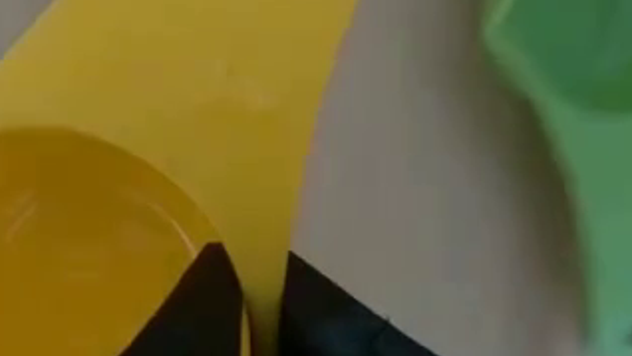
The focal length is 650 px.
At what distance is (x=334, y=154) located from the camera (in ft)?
0.606

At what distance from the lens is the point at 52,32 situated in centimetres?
10.2

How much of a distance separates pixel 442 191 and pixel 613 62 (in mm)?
55

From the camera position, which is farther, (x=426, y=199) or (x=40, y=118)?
(x=426, y=199)

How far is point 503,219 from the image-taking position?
19.4 centimetres

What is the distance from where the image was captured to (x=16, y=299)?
114 millimetres

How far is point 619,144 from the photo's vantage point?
16.9 centimetres

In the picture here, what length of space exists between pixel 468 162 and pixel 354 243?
1.54 inches

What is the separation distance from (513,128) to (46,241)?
0.133m

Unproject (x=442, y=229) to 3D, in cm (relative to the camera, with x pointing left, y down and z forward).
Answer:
(-3.5, 1.5, 19.1)

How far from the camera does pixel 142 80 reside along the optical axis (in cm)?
10.4

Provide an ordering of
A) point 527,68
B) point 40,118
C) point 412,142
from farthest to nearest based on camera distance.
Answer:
point 412,142
point 527,68
point 40,118

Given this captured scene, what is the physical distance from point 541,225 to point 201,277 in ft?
0.435

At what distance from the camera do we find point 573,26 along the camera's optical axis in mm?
188

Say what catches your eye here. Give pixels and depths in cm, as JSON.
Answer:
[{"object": "yellow measuring cup", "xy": [26, 263], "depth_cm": 11.5}]

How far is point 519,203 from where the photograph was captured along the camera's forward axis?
195 millimetres

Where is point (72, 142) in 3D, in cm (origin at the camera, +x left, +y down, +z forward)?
(4.1, -0.6, 10.3)

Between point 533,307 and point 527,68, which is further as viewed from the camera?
point 533,307
